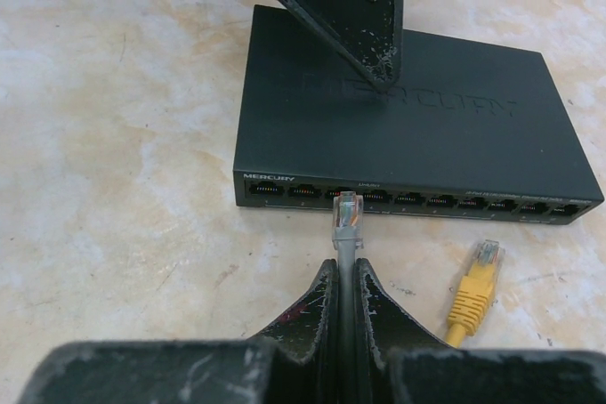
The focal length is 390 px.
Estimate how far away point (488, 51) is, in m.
0.205
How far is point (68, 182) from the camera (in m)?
0.148
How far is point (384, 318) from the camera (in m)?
0.090
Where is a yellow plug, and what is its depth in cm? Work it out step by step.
Position in the image: (474, 298)
Endpoints: (458, 288), (492, 300)
Size in the image = √((492 - 458)² + (300 - 288)²) = 36 px
Real size ≈ 1.3 cm
Distance from the camera = focal length · real size / size in the image = 390 · 1.3 / 36 = 14.1 cm
